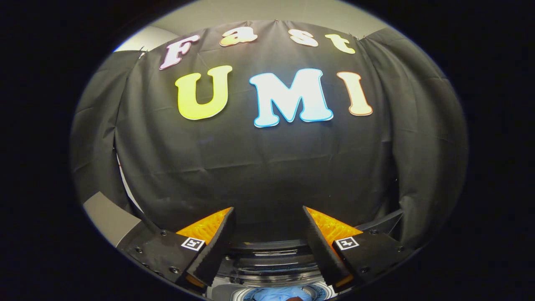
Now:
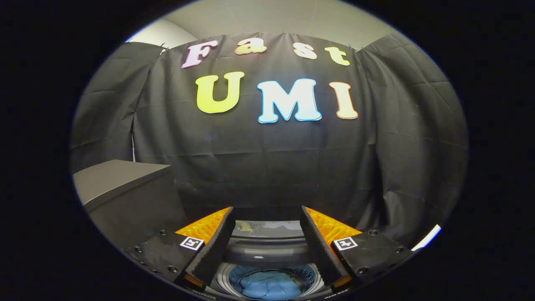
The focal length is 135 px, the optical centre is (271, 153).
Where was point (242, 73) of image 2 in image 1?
[230, 67]
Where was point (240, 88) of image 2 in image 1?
[229, 84]
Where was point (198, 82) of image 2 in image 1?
[178, 83]
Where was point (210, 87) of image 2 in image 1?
[193, 87]
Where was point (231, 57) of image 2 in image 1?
[216, 50]
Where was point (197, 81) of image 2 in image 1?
[177, 82]
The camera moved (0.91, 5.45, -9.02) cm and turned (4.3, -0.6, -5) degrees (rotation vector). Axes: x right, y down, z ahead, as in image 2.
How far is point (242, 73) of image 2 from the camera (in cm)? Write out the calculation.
Match in image 1: (230, 67)
Lens distortion: too large to triangulate
Depth by eye ~ 64.6 cm
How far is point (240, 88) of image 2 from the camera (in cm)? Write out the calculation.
Match in image 1: (229, 84)
Lens distortion: too large to triangulate
Depth by eye ~ 66.1 cm
